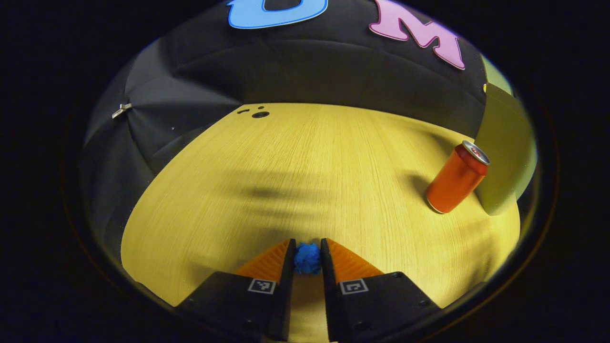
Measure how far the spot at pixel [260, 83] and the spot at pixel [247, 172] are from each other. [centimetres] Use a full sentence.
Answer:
Going straight from the spot at pixel [260, 83] to the spot at pixel [247, 172] covers 37.3 centimetres.
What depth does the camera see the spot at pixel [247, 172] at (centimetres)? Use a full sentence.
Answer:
The spot at pixel [247, 172] sits 22.0 centimetres from the camera.
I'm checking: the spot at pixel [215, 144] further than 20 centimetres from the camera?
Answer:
yes
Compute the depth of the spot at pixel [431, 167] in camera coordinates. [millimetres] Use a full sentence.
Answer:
Measured from the camera, the spot at pixel [431, 167] is 239 millimetres away.
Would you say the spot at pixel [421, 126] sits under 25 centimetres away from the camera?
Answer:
no
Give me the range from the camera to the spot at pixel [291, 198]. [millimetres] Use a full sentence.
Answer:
The spot at pixel [291, 198] appears at a camera distance of 188 millimetres.
